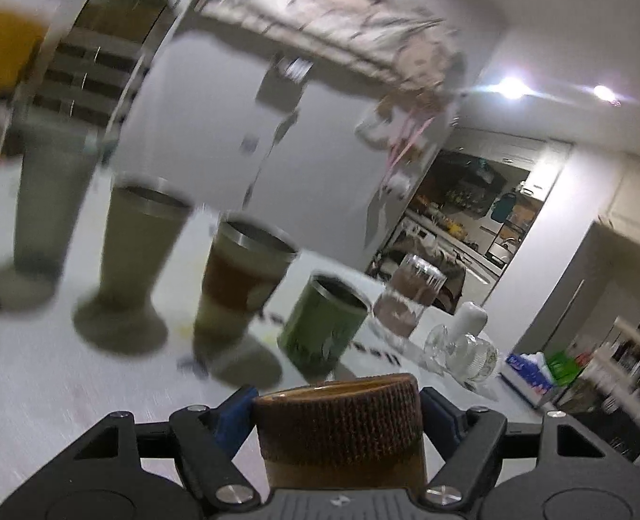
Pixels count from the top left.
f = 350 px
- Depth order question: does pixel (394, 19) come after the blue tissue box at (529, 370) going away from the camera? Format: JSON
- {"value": true}
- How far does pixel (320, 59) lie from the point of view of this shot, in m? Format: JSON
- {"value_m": 1.057}
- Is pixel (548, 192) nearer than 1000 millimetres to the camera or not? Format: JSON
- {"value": false}
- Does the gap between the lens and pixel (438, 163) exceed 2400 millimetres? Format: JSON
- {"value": true}
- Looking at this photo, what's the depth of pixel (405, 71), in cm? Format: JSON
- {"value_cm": 109.3}
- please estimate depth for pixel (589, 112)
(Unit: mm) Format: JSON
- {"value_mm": 1296}
